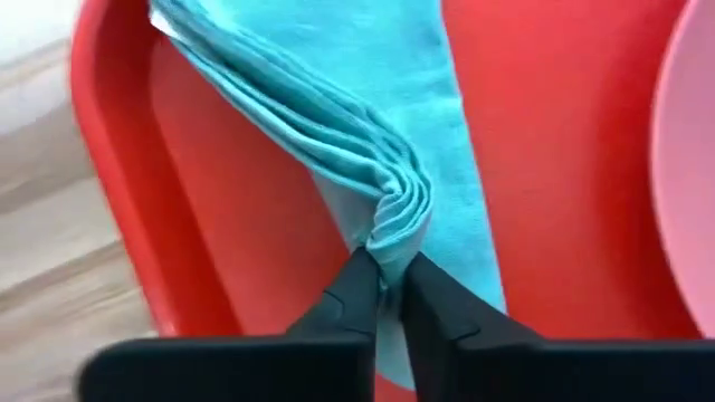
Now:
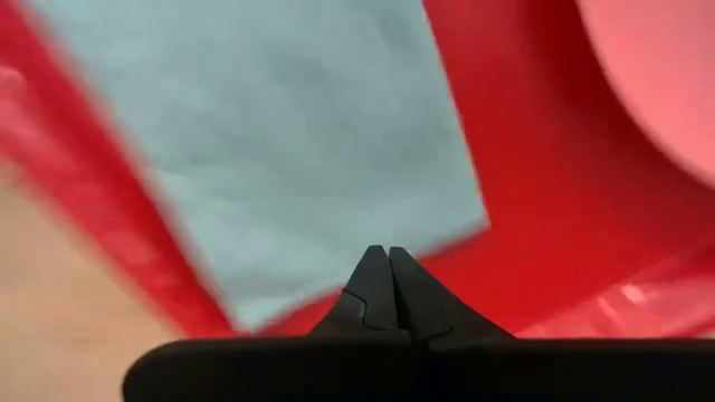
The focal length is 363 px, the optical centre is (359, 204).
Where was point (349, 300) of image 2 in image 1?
on the gripper
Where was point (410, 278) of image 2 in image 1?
on the gripper
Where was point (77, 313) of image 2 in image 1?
out of view
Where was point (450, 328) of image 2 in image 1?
on the gripper
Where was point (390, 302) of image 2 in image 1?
on the gripper
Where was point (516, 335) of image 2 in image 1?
on the gripper
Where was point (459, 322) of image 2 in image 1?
on the gripper
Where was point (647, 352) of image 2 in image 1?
on the gripper
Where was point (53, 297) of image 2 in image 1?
out of view
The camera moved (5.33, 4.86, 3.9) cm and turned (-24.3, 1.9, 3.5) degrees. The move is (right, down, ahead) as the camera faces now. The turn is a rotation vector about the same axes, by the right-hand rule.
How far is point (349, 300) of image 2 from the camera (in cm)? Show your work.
Match in image 1: it moves with the camera, so can't triangulate
Depth by eye: about 7.2 cm
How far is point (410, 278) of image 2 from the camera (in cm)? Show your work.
Match in image 1: it moves with the camera, so can't triangulate
Depth by eye: about 8.3 cm
